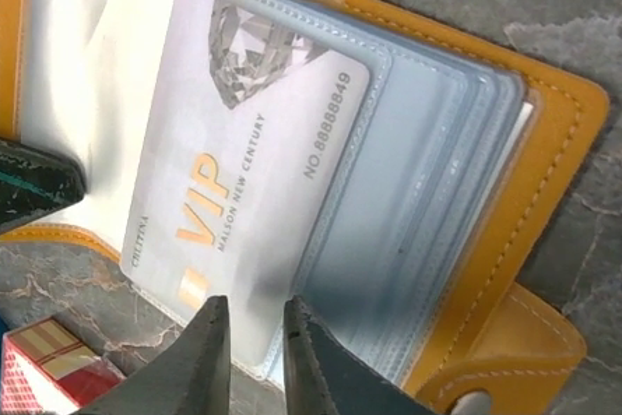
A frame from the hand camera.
(1) Along the approach axis, how far is the pale credit card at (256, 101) ahead of the jaws?
A. 4 millimetres
B. 35 millimetres
C. 18 millimetres
D. 9 millimetres
Solution: B. 35 millimetres
